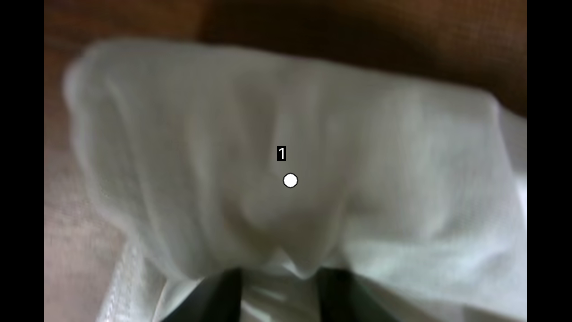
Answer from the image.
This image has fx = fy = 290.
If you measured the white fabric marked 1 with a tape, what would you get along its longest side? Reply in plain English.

Around 13.9 cm, longest side.

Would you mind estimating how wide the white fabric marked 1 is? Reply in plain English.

Around 6.3 cm, I'd say.

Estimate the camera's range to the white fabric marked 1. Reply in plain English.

The camera is 8.3 cm from the white fabric marked 1.

